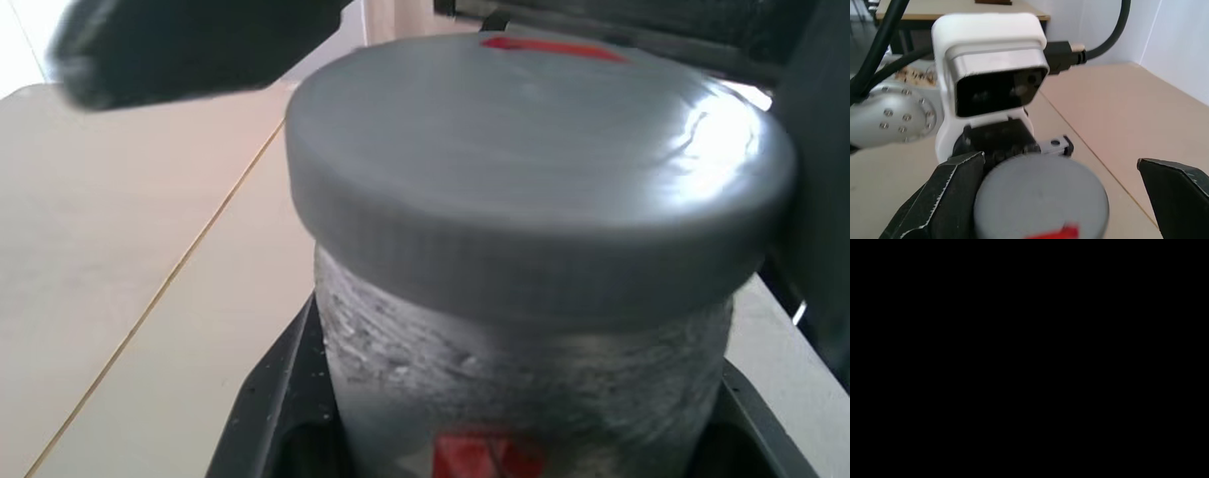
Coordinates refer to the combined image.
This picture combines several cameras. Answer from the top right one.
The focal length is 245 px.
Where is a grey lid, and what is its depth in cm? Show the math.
Position in the image: (1042, 204)
Edge pixels: (976, 197), (1107, 224)
Size in the image = sqrt((1107 - 976)^2 + (224 - 197)^2) = 134 px
True size: about 4.6 cm
Depth = focal length * true size / size in the image = 245 * 4.6 / 134 = 8.4 cm
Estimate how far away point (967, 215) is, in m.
0.08
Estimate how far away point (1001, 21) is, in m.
0.10
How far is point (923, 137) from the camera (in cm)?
20.1
